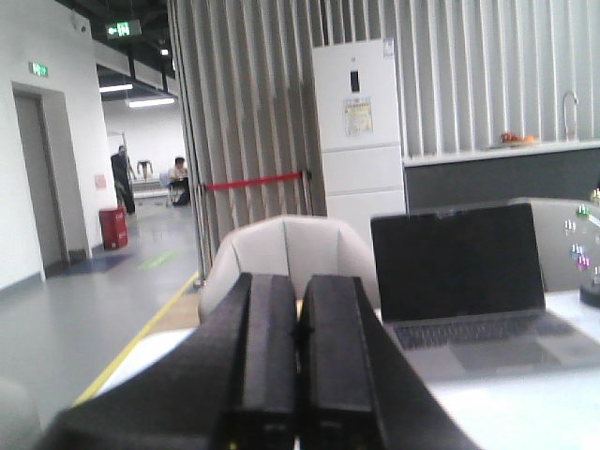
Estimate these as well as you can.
What distance separates the spot at [554, 327] from the camera?
77.2 cm.
What distance separates the spot at [336, 250] from the camera?
124.4 cm.
What distance separates the spot at [304, 332] from the camera?
9.6 cm.
What distance separates the spot at [450, 211] from the camera?
86.9 cm.
What distance separates the spot at [466, 330] from the camera?
79.6 cm.
What distance separates the spot at [477, 357] from the camera?
70.1 cm.
From where this photo was taken, how far away is the spot at [262, 289]?
10.9 cm.
Not the pixel distance, the real one: how far is the spot at [477, 357] from the spot at [304, 332]?
69.3 cm.
